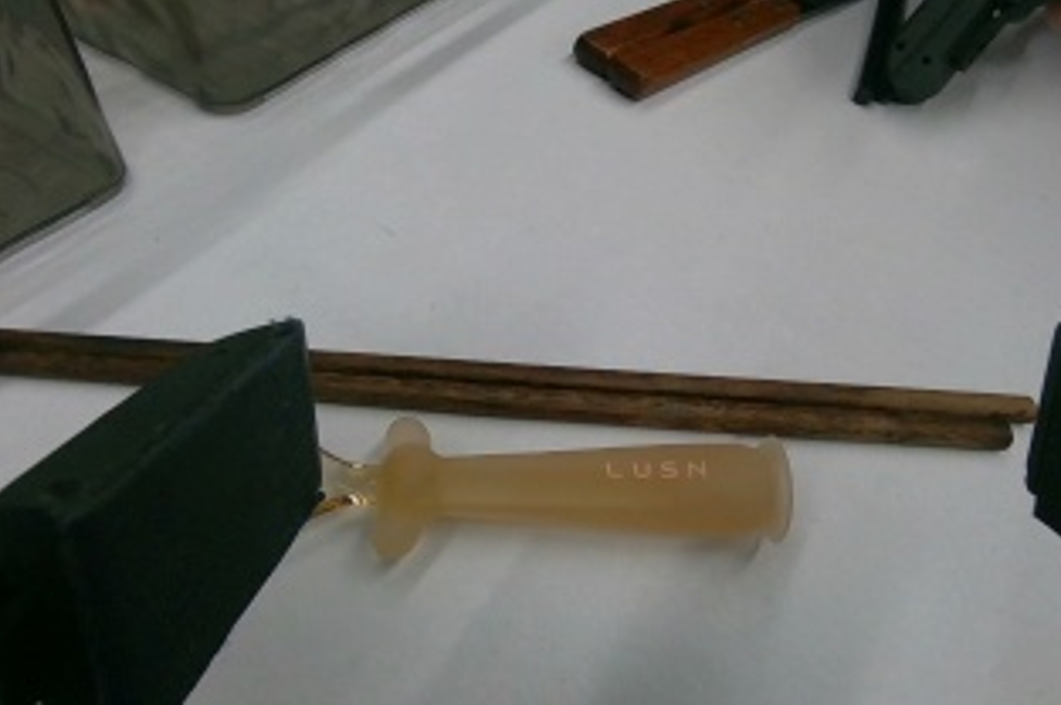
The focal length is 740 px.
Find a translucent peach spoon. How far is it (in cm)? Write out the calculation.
Pixel: (659, 489)
Edge pixels: (343, 490), (786, 470)
Span in pixels = √((786 − 343)² + (490 − 470)²) = 443 px
Physical span ≈ 8.7 cm
Distance from the camera = focal length × physical span ÷ span in pixels = 740 × 8.7 ÷ 443 = 14.5 cm
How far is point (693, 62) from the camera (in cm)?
25.6
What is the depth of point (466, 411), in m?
0.162
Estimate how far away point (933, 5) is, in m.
0.257
